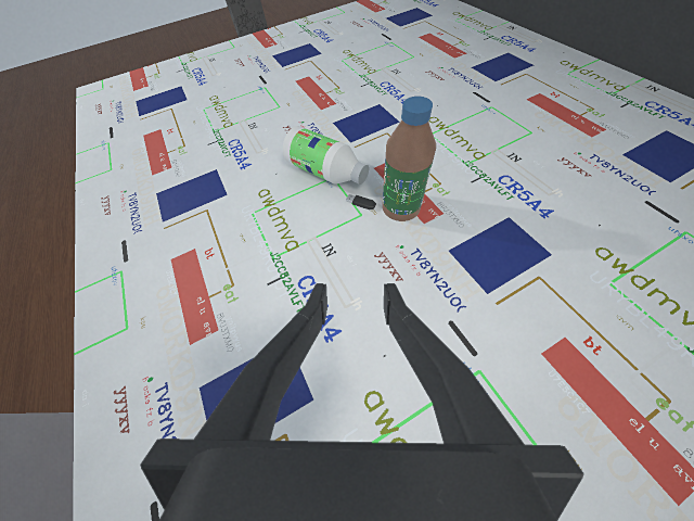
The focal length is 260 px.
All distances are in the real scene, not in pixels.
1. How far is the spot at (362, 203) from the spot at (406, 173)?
4.0in.
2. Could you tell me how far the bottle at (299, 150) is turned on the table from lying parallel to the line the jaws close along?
34°.
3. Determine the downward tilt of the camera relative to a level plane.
60°.
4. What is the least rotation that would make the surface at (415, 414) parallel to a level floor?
0°.
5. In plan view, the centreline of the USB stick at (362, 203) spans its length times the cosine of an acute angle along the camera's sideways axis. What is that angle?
26°.
